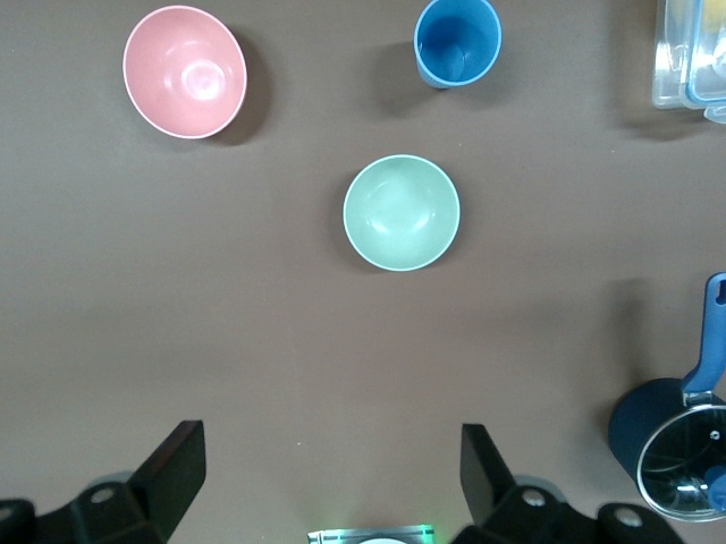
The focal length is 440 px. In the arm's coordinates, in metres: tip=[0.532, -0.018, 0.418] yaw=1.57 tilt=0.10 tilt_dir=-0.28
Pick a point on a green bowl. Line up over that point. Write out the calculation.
Green bowl: at (402, 201)
Going straight down, the gripper lands at: (362, 255)
Offset right in the picture ~ 0.049 m
Offset up in the picture ~ 0.064 m
Picture right, in the arm's axes = (cos(yaw), sin(yaw)) = (cos(1.57), sin(1.57)) = (0.001, 1.000)
Picture up, in the arm's axes = (-sin(yaw), cos(yaw)) = (-1.000, 0.001)
Move = offset right * picture right + offset up * picture up = 0.049 * (0.001, 1.000) + 0.064 * (-1.000, 0.001) = (-0.064, 0.049) m
New position = tip + move = (0.532, -0.018) + (-0.064, 0.049) = (0.468, 0.031) m
Length of the move = sqrt((-0.064)**2 + 0.049**2) = 0.081 m
Lined up to begin with (within 0.02 m)? 0.081 >= 0.02, so no
